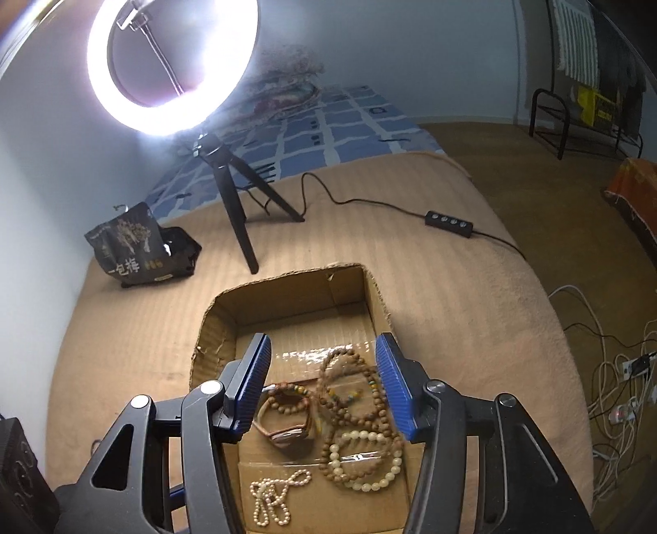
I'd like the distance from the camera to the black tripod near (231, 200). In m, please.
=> 0.311 m
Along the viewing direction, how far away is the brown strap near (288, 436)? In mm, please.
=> 179 mm
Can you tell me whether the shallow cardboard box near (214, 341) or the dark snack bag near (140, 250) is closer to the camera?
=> the shallow cardboard box
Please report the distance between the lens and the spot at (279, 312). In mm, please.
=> 273 mm
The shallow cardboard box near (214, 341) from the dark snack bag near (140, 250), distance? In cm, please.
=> 25.5 cm
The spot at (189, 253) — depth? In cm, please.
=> 38.4 cm
